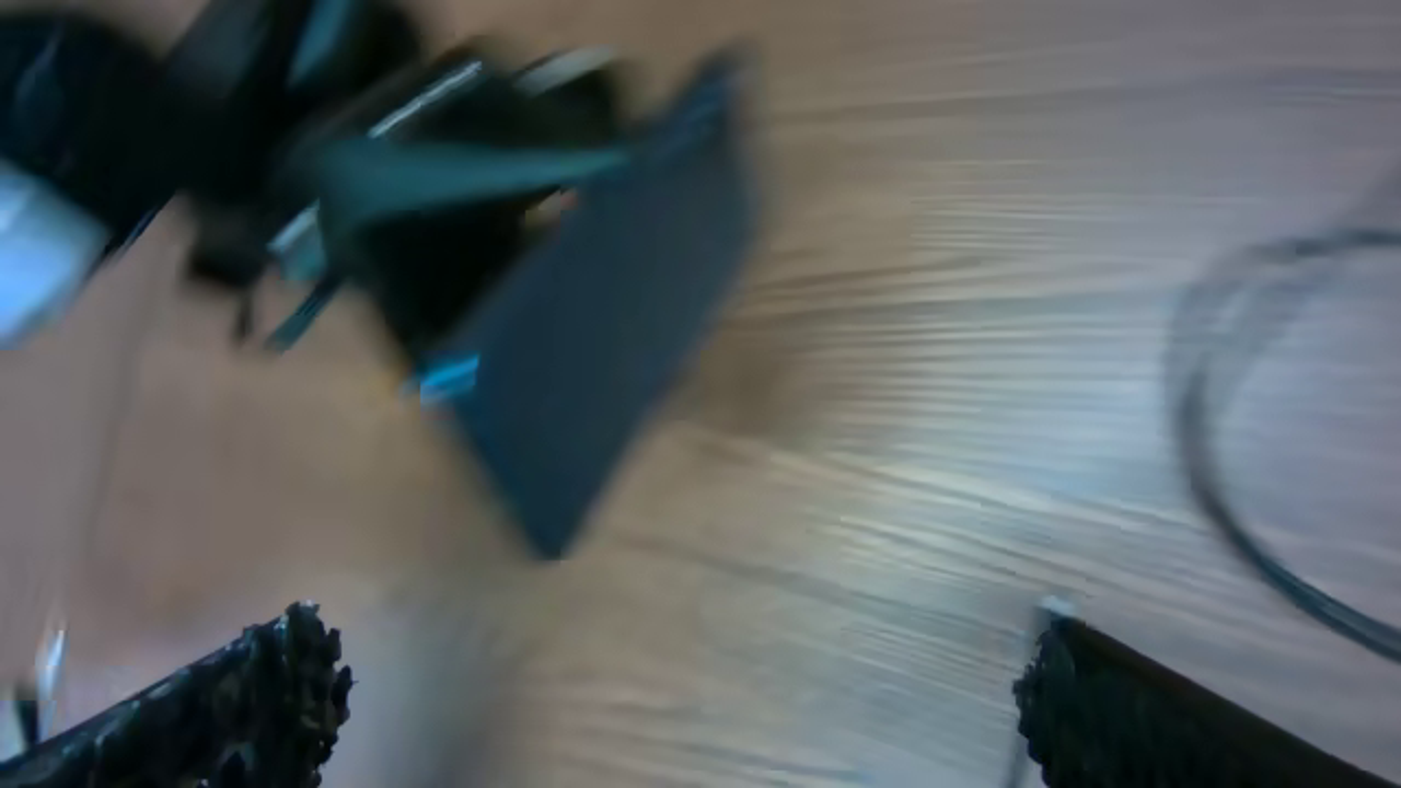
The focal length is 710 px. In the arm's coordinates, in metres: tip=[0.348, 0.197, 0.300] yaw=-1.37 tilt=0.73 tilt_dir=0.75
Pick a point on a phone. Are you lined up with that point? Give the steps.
Phone: pixel (603, 329)
Spot straight below the gripper: (950, 555)
Error right in the image ≈ -0.056 m
Error up in the image ≈ 0.066 m
Image right, in the arm's axes = (cos(yaw), sin(yaw)) = (cos(-1.37), sin(-1.37)) = (0.199, -0.980)
Image up, in the arm's axes = (-sin(yaw), cos(yaw)) = (0.980, 0.199)
Move = error right * image right + error up * image up = -0.056 * (0.199, -0.980) + 0.066 * (0.980, 0.199) = (0.054, 0.068) m
Target = tip + move = (0.348, 0.197) + (0.054, 0.068) = (0.402, 0.265) m
Length of the move = sqrt(0.054^2 + 0.068^2) = 0.087 m
Lined up (within 0.02 m)? 0.087 >= 0.02, so no
